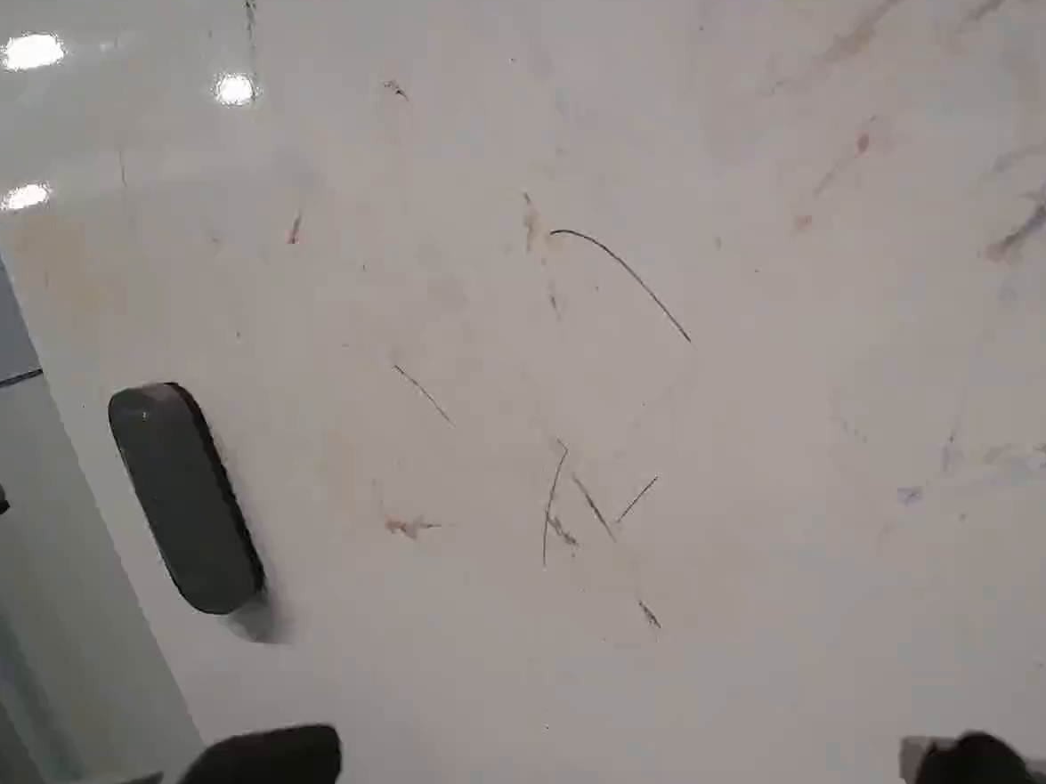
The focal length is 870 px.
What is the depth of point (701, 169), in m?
0.250
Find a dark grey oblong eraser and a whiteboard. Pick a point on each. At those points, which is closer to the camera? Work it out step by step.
Dark grey oblong eraser: at (156, 421), depth ≈ 42.6 cm
Whiteboard: at (1041, 194), depth ≈ 20.8 cm
Comparison: 20.8 < 42.6
Answer: whiteboard
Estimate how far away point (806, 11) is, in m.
0.218
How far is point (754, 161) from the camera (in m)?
0.242
